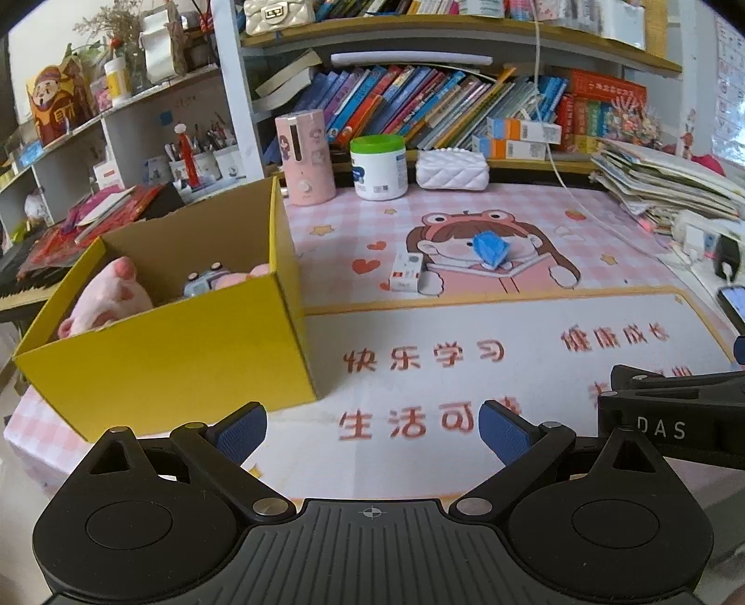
What translation vector, in cm, points from the camera to the pink pig plush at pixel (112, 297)? Axes: x right, y down, z forward.
(-20.6, -1.9, 21.6)
